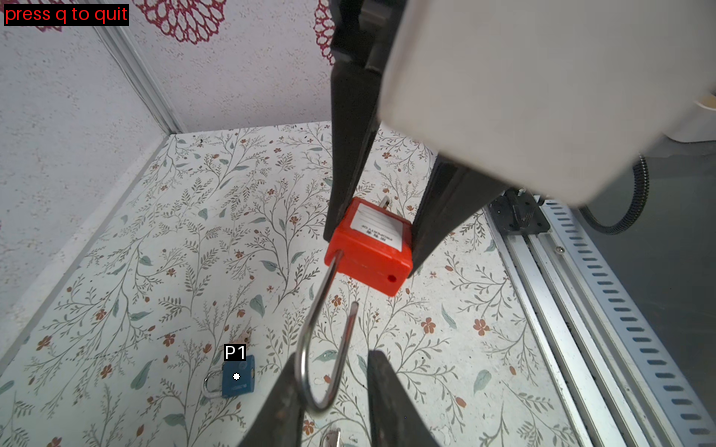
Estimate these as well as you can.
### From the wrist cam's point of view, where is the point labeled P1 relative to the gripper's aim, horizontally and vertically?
Move 4.5 inches left and 7.8 inches down to align with the point labeled P1.

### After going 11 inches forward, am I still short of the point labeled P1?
nope

